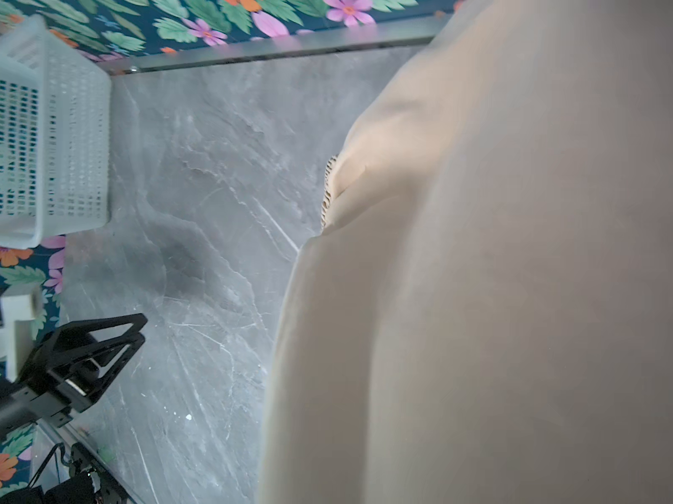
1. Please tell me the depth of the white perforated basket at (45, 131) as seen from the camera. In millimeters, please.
481 millimeters.
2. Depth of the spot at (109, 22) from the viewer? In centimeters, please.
47.3 centimeters.
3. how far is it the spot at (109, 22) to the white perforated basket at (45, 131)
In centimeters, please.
18.8 centimeters.
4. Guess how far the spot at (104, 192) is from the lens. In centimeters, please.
58.6 centimeters.
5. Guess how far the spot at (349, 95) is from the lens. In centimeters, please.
32.2 centimeters.
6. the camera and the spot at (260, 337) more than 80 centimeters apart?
Nope.
